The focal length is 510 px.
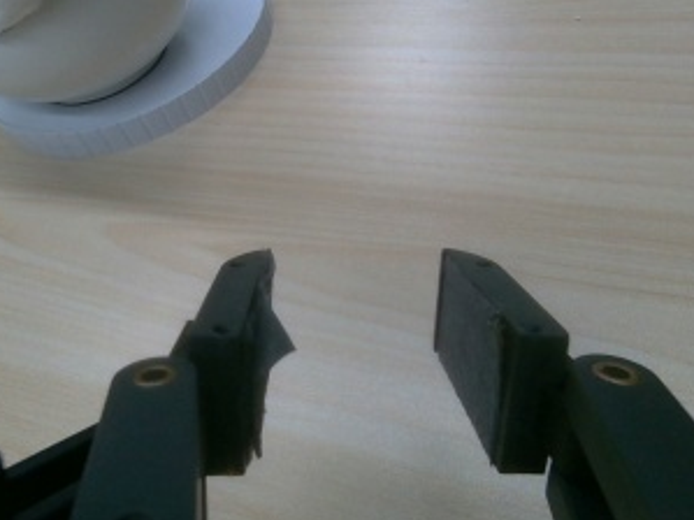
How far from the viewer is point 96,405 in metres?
0.167

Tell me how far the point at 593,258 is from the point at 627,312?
2.0cm

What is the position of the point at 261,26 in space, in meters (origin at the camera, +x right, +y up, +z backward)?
(-0.043, 0.116, -0.247)

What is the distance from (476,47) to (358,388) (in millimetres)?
165

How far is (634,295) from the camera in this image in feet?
0.539

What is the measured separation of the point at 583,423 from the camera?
0.218 ft

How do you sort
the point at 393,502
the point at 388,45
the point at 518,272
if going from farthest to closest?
the point at 388,45, the point at 518,272, the point at 393,502

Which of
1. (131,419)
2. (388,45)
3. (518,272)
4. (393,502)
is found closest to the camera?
(131,419)

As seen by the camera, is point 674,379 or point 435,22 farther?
point 435,22

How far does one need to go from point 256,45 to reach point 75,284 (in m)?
0.142

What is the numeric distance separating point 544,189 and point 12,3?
0.196 meters

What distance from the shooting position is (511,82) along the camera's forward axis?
219 millimetres

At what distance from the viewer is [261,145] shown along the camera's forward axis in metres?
0.219

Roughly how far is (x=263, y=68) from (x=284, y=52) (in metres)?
0.014

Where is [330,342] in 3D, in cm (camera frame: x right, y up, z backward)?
(-0.6, -2.7, -16.8)

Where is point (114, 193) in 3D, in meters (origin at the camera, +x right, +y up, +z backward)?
(-0.103, 0.029, -0.216)

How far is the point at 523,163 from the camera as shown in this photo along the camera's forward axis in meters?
0.196

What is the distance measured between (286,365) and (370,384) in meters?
0.028

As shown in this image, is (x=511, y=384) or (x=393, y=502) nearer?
(x=511, y=384)

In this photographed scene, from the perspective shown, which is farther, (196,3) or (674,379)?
(196,3)

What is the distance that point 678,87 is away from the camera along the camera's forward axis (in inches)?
8.07

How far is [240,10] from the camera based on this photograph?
0.816 ft

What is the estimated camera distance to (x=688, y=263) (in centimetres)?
16.8
